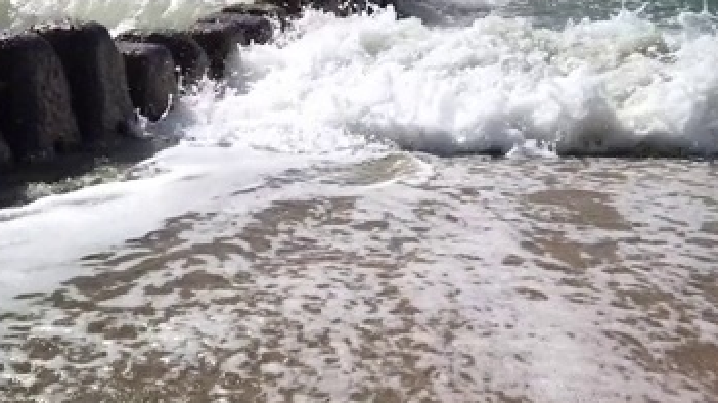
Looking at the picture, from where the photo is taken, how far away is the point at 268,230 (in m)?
3.28

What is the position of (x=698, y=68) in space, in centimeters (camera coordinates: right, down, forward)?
(174, -68, 495)

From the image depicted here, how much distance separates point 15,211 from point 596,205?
2080mm

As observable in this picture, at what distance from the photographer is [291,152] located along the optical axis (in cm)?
436

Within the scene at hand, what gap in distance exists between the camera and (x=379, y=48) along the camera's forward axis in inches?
232

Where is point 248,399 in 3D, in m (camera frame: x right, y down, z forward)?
(-0.24, 0.44, 2.16)

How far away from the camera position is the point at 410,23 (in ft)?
19.9

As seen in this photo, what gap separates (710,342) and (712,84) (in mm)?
2668

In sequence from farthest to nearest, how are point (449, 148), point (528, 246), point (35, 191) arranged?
point (449, 148) → point (35, 191) → point (528, 246)

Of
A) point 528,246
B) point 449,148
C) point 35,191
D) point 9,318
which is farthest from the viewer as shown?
point 449,148

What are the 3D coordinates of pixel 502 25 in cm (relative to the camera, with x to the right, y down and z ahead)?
(90, -110, 611)

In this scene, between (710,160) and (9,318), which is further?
(710,160)

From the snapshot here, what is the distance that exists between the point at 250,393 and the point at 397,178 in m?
1.86

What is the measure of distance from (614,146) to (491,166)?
716 mm

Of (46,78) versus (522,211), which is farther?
(46,78)

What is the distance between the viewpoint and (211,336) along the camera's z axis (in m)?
2.48

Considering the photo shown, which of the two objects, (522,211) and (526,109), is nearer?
(522,211)

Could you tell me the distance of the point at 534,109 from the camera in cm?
468

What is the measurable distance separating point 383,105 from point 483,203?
1352mm

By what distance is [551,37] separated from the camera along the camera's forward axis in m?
5.95

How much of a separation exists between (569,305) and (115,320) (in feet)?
3.98

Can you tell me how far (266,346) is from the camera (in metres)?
2.42

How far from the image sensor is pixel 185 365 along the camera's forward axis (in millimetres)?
2330
